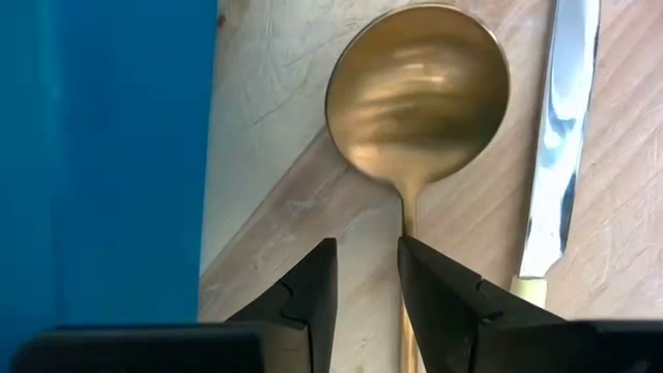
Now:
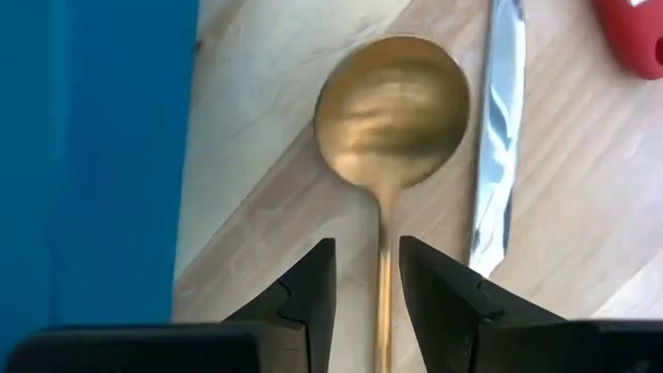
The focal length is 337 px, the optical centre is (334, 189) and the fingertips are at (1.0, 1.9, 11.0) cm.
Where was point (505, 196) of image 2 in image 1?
[563, 183]
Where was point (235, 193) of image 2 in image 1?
[262, 183]
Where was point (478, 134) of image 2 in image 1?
[537, 116]
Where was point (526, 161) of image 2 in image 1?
[594, 145]
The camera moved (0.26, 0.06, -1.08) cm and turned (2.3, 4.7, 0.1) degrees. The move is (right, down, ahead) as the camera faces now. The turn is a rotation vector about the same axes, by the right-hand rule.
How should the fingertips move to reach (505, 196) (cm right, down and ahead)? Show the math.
In image 1: (563, 183)
Lens distortion: small, but the parallax is too slight for a reliable depth
Depth: about 12.0 cm
Right of the camera = (x - centre x) * depth / focal length = (505 - 334) * 12.0 / 337 = 6.1 cm
Down from the camera = (y - centre y) * depth / focal length = (196 - 189) * 12.0 / 337 = 0.2 cm
From the fingertips = (right, down, depth) - fingertips = (6.1, 0.2, 12.0) - (1.0, 1.9, 11.0) = (5.1, -1.7, 1.0) cm
Between the fingers? no
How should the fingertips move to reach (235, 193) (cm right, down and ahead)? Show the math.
In image 1: (262, 183)
Lens distortion: small
Without the rotation = (262, 183) rotated by (-2.3, -4.7, -0.1) degrees = (232, 197)
Parallax in y = 197 - 193 = 4 px, too small to triangulate
Depth: about 11.6 cm
Right of the camera = (x - centre x) * depth / focal length = (235 - 334) * 11.6 / 337 = -3.4 cm
Down from the camera = (y - centre y) * depth / focal length = (193 - 189) * 11.6 / 337 = 0.1 cm
From the fingertips = (right, down, depth) - fingertips = (-3.4, 0.1, 11.6) - (1.0, 1.9, 11.0) = (-4.4, -1.8, 0.6) cm
Between the fingers? maybe
